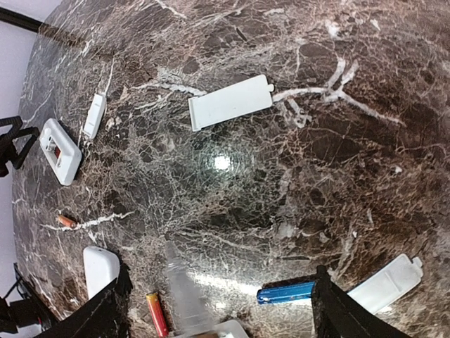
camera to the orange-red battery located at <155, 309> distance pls 18.5 centimeters
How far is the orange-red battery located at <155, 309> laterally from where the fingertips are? 5.6 centimeters to the left
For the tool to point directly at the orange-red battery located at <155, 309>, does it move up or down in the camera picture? down
